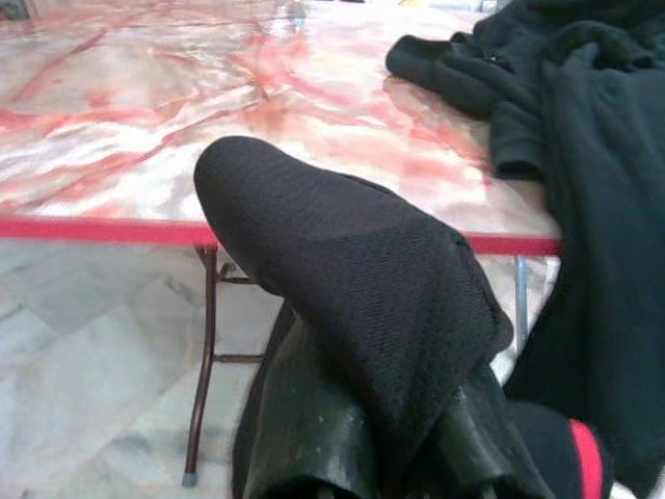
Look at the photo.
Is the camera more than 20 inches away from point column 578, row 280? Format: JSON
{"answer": false}
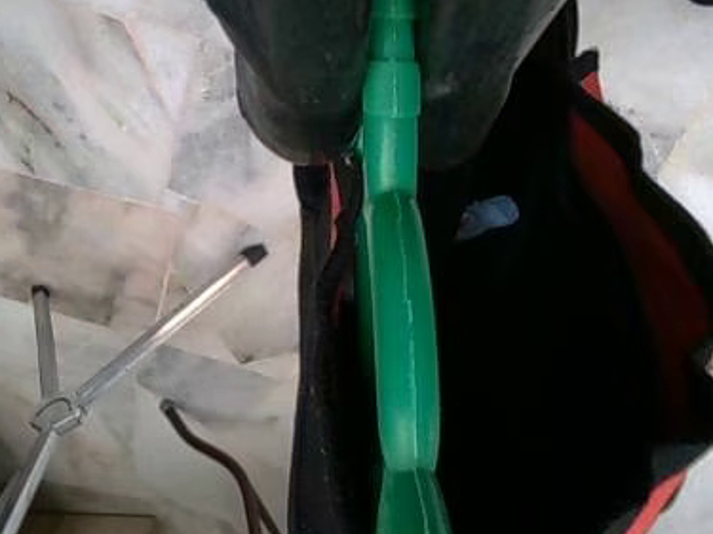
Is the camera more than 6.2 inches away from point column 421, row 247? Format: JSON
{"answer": false}
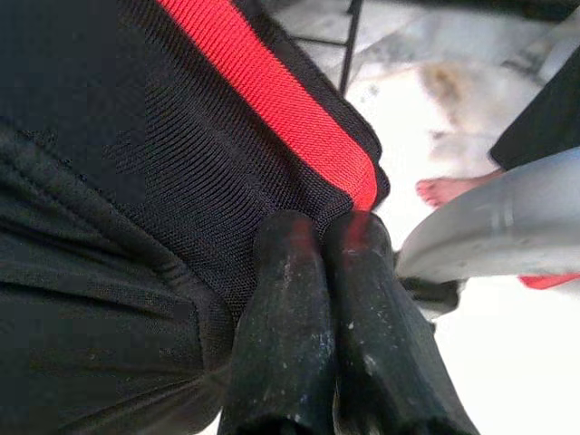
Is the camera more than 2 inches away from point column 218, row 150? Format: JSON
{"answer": true}
